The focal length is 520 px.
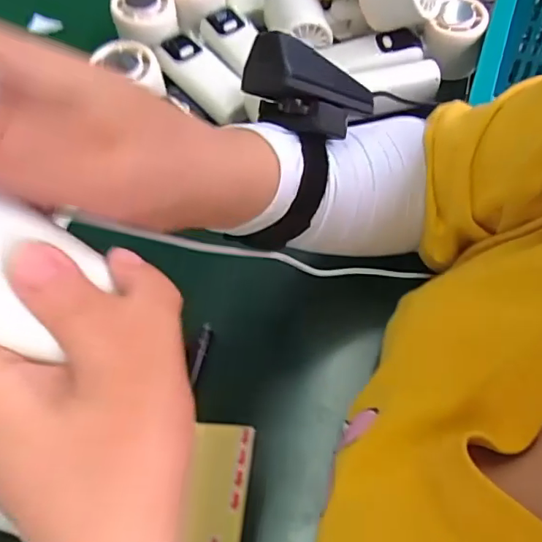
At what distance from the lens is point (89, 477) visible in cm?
17.1

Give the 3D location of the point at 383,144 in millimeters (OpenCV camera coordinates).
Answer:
(67, -76, 298)

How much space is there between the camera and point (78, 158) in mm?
164

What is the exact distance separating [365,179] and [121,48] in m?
0.27

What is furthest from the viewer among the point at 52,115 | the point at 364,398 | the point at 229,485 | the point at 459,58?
the point at 459,58

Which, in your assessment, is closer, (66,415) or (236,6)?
(66,415)

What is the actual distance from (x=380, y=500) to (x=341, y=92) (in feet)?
0.63

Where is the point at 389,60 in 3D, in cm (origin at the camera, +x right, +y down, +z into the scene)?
(10.3, -18.4, 43.2)

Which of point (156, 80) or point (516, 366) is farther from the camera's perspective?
point (156, 80)

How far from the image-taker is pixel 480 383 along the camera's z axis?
0.23 m

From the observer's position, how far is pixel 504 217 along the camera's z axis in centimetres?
25.9

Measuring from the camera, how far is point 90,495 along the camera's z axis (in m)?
0.17

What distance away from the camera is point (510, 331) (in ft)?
0.73

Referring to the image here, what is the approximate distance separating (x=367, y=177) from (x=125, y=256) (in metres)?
0.15

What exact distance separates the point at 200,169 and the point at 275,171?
0.04 metres

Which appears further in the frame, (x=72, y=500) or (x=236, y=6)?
(x=236, y=6)

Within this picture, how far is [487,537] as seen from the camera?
0.19 metres

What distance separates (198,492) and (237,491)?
0.076 ft

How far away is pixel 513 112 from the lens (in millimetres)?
265

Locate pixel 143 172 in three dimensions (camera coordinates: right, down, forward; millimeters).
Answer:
(-42, -34, 180)

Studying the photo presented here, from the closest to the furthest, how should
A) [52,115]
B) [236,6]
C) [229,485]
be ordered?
1. [52,115]
2. [229,485]
3. [236,6]

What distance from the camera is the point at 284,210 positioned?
247 millimetres

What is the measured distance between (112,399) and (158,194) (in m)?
0.07
